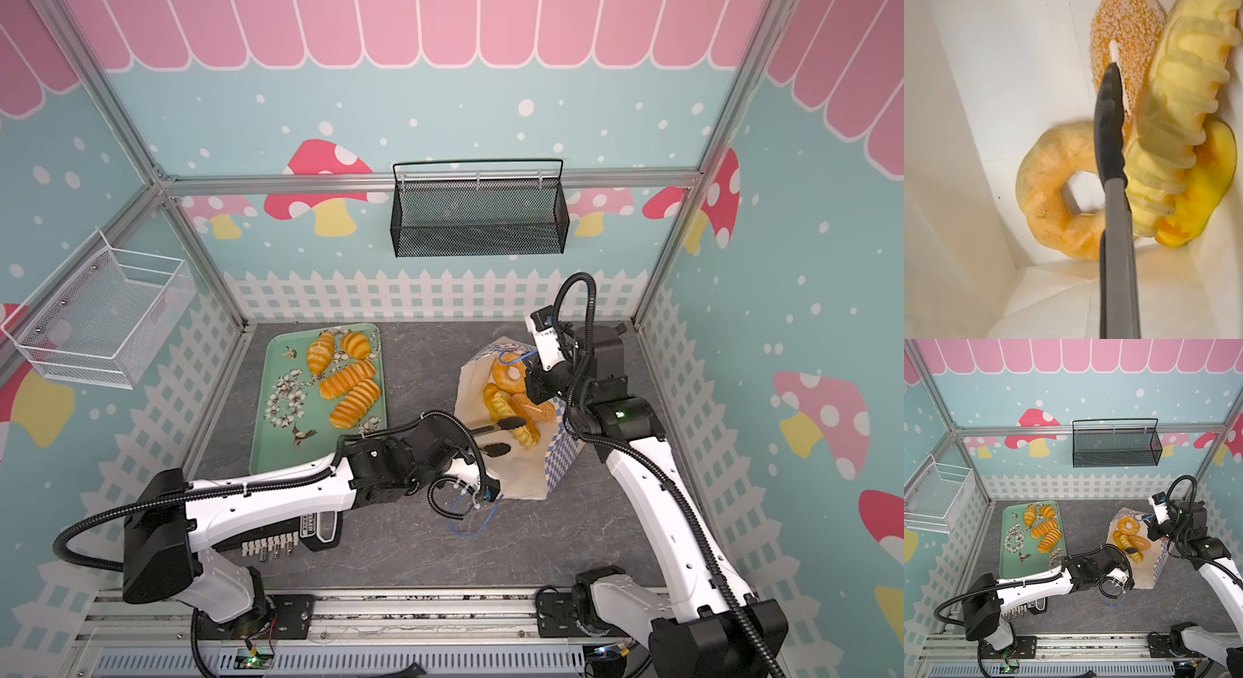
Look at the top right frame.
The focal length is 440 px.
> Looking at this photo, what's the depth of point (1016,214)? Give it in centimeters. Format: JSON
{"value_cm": 35.1}
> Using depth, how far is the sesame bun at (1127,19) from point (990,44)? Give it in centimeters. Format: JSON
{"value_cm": 10.6}
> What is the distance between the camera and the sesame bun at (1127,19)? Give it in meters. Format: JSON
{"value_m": 0.268}
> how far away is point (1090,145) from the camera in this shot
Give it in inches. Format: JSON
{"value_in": 12.6}
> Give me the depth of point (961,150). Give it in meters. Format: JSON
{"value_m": 0.332}
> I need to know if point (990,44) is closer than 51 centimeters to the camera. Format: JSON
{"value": true}
